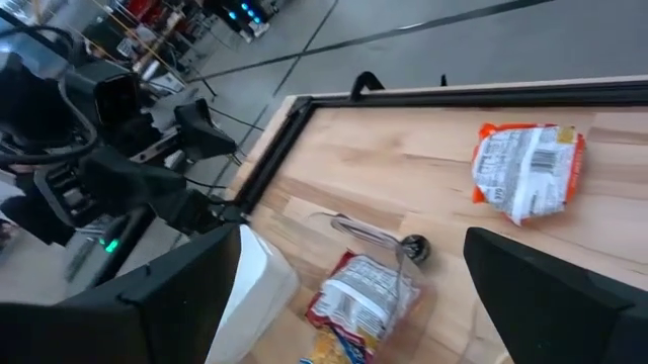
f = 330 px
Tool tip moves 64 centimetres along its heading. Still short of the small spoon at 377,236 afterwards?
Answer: No.
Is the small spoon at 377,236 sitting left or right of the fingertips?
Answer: Right for the small spoon at 377,236.
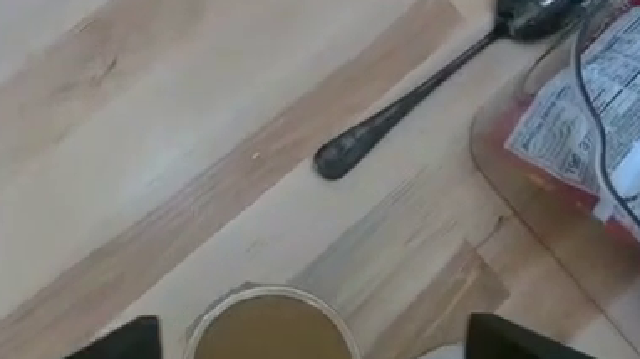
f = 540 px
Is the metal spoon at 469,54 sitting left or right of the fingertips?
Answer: Right for the metal spoon at 469,54.
